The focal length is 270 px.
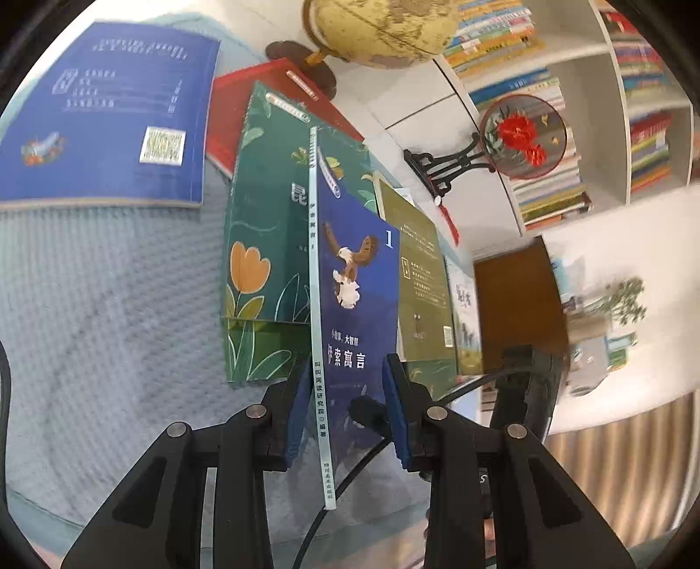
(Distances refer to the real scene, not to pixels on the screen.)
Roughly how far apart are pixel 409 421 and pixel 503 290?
744 millimetres

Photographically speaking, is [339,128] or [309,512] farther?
[339,128]

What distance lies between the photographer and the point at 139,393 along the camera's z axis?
9.7cm

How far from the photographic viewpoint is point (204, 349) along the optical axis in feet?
0.433

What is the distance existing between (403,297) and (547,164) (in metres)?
0.479

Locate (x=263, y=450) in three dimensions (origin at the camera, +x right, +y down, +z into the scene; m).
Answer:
(-0.023, 0.043, 0.062)

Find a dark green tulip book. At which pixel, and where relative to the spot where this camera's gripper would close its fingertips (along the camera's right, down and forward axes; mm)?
[263,261], offset (-53, -54, 34)

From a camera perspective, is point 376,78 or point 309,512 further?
point 376,78

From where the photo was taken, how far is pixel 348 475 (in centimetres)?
17.4

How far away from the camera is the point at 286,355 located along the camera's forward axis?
0.171m

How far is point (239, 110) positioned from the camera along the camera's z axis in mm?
172

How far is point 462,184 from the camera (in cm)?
55.3

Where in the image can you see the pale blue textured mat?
(109,327)

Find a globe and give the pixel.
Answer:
(380,31)

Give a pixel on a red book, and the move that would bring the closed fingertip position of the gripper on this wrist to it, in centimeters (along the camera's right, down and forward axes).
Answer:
(244, 89), offset (-9.3, -21.9, 4.9)

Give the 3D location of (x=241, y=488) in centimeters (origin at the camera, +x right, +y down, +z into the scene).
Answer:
(-2.4, 4.4, 4.5)

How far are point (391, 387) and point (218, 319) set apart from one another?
0.344 ft

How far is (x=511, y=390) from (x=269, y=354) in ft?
0.531

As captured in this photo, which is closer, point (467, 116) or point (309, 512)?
point (309, 512)

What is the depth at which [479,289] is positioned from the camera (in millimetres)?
735

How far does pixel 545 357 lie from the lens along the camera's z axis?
141mm
